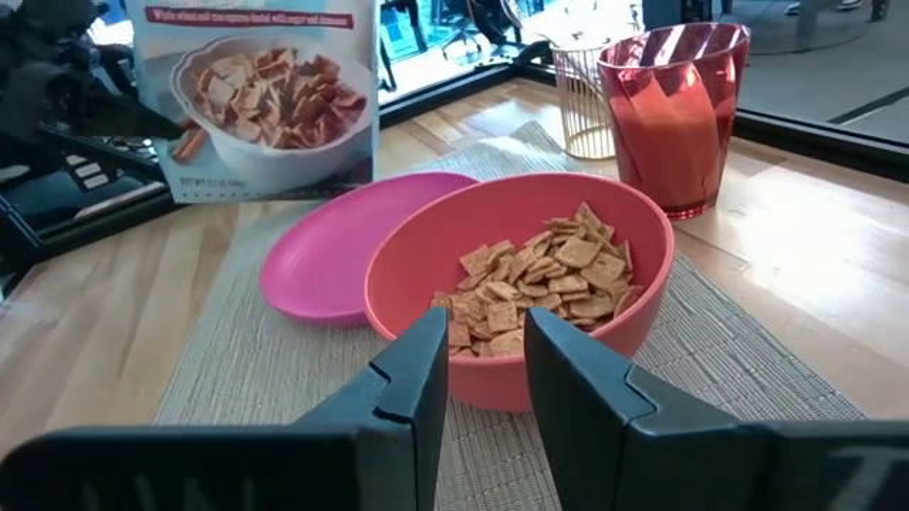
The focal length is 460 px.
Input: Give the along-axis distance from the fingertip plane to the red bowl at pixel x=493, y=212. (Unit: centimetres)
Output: It's 17.4cm.
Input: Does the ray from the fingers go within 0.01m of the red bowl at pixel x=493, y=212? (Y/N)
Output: N
